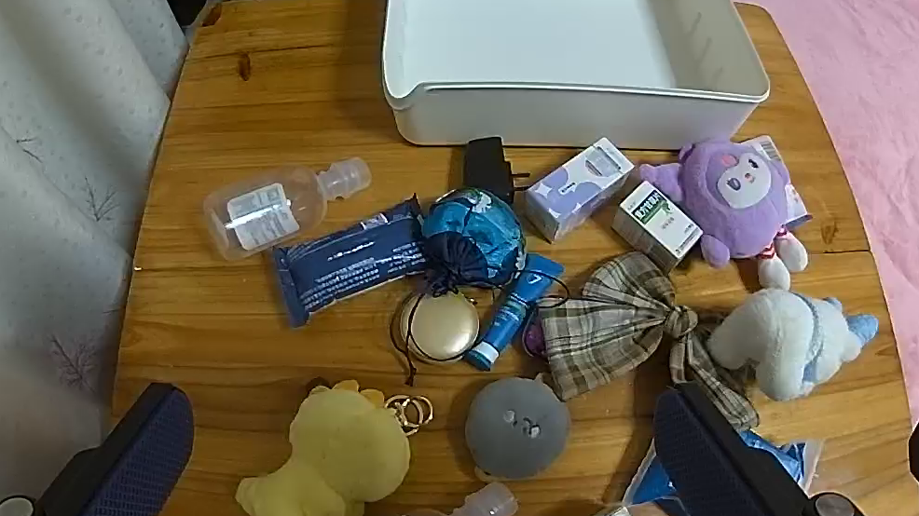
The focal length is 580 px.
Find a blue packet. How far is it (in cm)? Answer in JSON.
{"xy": [336, 265], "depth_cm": 39.4}
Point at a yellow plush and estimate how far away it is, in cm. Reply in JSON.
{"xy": [351, 455], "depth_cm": 32.3}
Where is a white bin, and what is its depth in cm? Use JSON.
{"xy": [533, 31], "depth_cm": 53.3}
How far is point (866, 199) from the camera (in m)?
0.56
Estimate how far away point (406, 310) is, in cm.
39.3
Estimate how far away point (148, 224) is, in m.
0.45
